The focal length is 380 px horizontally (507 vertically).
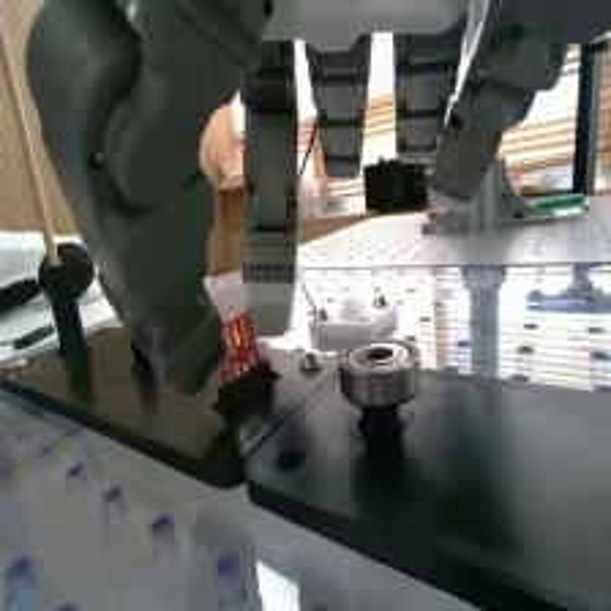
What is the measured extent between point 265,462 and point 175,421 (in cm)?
4.5

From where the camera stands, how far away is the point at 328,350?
0.187m

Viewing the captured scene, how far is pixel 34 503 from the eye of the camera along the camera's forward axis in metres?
0.116

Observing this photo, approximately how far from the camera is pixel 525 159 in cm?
221.3

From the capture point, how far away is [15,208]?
80.02 inches

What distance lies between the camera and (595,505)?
75mm

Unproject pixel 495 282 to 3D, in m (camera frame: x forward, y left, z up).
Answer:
(0.247, -0.123, 0.011)

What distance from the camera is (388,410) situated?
10.6 centimetres

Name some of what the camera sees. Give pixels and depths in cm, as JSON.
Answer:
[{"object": "black holder", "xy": [246, 391], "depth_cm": 13.9}, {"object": "red pcb board", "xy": [238, 345], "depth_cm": 14.3}]

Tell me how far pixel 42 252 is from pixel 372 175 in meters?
2.099

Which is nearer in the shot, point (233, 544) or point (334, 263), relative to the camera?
point (233, 544)

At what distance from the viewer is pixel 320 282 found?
0.321 meters

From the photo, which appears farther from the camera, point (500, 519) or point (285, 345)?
point (285, 345)

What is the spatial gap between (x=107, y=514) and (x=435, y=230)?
0.447 metres

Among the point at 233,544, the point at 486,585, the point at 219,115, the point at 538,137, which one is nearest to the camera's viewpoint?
the point at 486,585

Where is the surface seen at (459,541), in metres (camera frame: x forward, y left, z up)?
(0.073, -0.029, -0.035)

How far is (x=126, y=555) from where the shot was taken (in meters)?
0.092

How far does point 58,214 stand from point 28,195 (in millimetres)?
161
